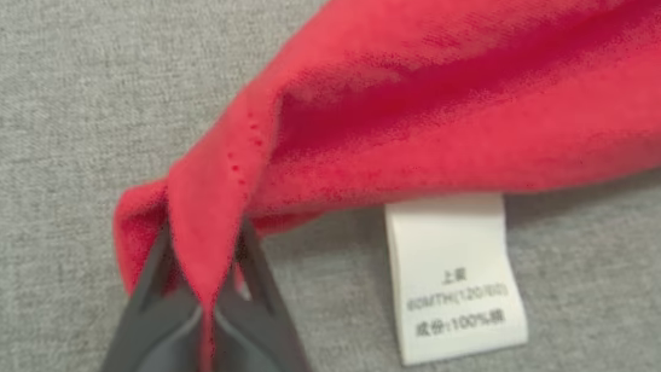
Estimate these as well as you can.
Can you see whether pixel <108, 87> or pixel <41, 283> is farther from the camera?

Pixel <108, 87>

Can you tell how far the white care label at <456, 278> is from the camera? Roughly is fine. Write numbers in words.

One hundred twenty-five millimetres

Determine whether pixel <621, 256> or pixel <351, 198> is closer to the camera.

Pixel <351, 198>

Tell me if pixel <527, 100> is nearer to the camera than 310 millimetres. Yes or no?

Yes

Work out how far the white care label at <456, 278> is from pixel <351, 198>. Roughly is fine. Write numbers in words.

Twenty-six millimetres

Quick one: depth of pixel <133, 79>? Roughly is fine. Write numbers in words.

One hundred forty-four millimetres

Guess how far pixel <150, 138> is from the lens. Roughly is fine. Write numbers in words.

One hundred thirty-five millimetres

